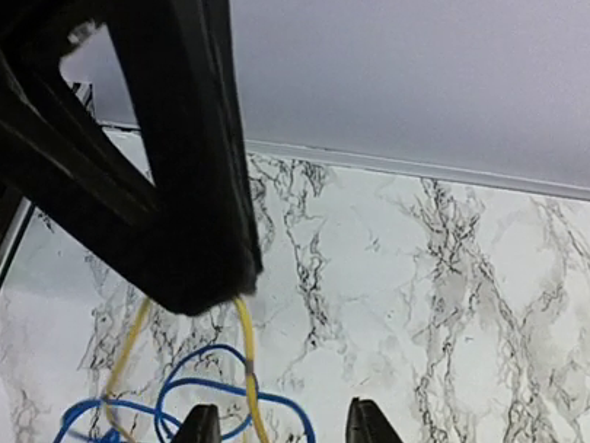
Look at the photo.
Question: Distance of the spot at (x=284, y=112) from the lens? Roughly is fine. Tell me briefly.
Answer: From the lens, the spot at (x=284, y=112) is about 51 centimeters away.

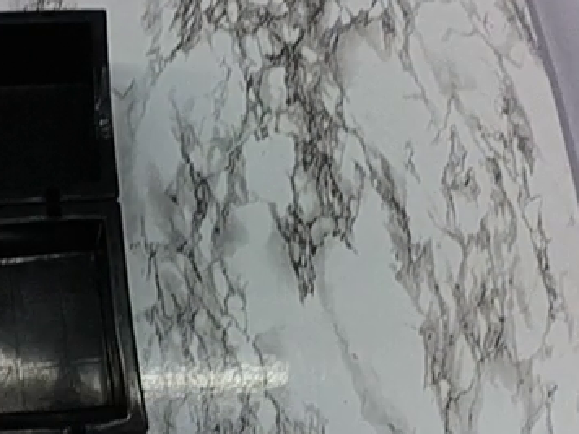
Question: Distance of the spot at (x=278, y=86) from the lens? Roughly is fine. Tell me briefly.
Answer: From the lens, the spot at (x=278, y=86) is about 43 centimeters away.

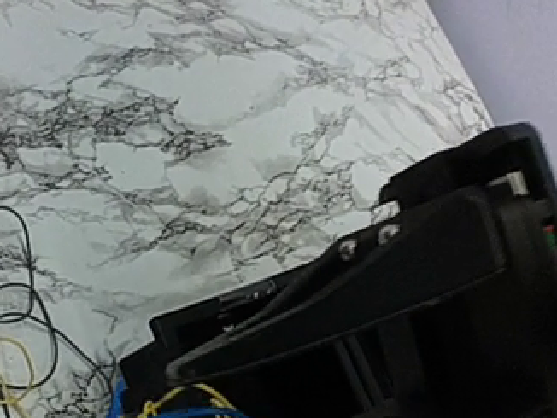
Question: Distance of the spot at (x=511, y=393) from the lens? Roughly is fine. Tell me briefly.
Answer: From the lens, the spot at (x=511, y=393) is about 13 centimeters away.

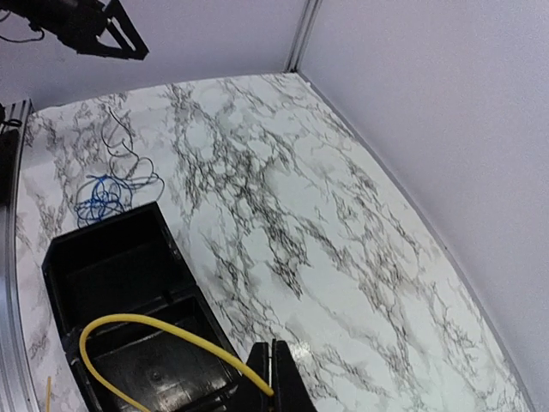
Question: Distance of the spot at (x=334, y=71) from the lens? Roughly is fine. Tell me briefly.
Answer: From the lens, the spot at (x=334, y=71) is about 70 centimeters away.

